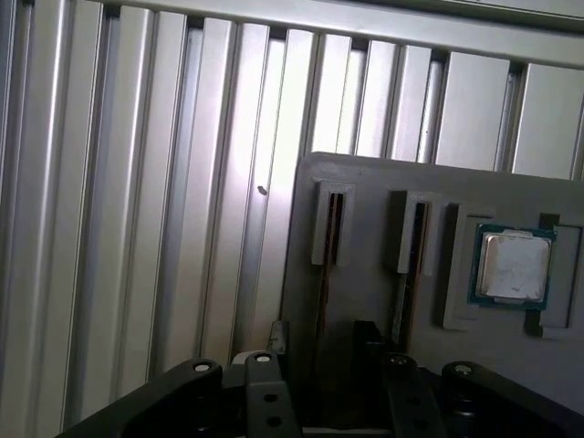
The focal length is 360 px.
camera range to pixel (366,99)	17 centimeters
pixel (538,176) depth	18 centimeters
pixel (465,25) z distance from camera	17 centimeters
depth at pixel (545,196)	17 centimeters
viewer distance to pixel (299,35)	17 centimeters
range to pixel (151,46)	17 centimeters
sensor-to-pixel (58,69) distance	17 centimeters
